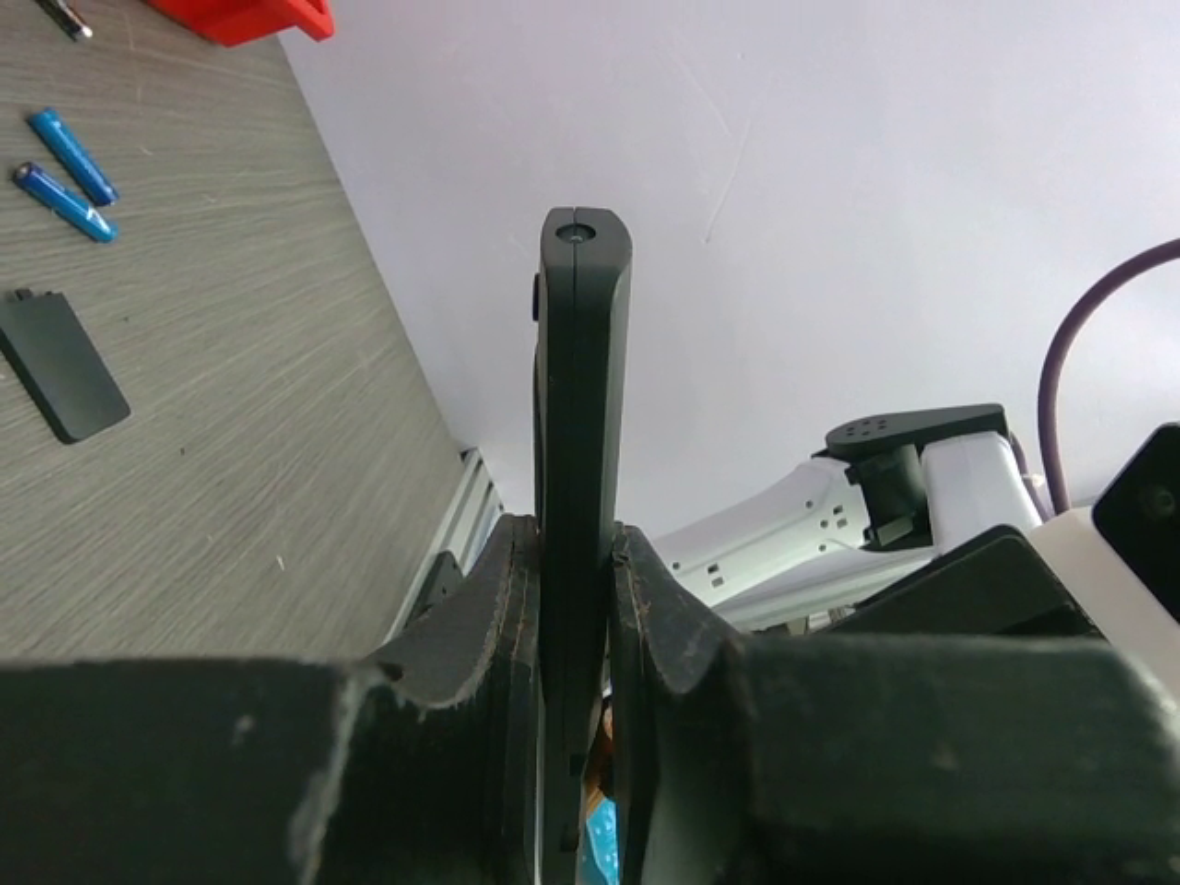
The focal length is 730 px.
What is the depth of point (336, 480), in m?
0.483
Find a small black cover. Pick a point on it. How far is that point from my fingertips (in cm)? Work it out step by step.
Where the fingertips would meet: pixel (575, 535), depth ≈ 14.9 cm
Small black cover: pixel (47, 345), depth ≈ 27.8 cm
Forward = object depth - fingertip depth = 27.8 - 14.9 = 12.9 cm
Right of the fingertips ≈ -20.8 cm
Down from the fingertips ≈ -5.7 cm
Distance = sqrt(forward^2 + right^2 + down^2) = sqrt(12.9^2 + (-20.8)^2 + (-5.7)^2) = 25.1 cm
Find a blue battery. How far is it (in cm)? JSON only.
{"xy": [47, 124], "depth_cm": 31.2}
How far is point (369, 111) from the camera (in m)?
0.665
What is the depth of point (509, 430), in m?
0.785
